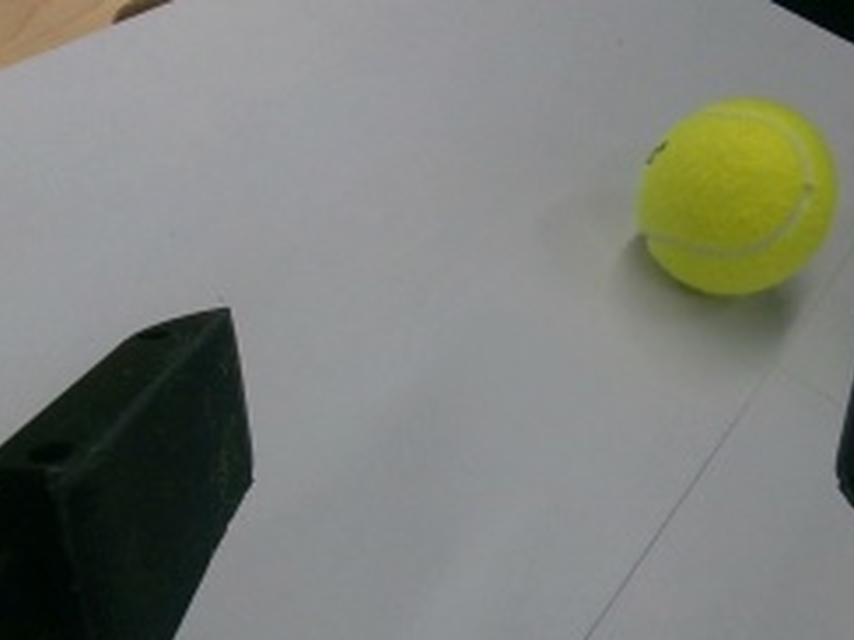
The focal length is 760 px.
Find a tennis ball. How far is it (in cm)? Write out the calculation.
Position in the image: (736, 201)
Endpoints: (638, 195), (834, 195)
Apparent size = 834 − 638 = 196 px
Actual size ≈ 6.3 cm
Distance = focal length × actual size / apparent size = 760 × 6.3 / 196 = 24.4 cm
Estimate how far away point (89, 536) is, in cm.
6.9
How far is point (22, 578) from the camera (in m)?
0.07
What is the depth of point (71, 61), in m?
0.30
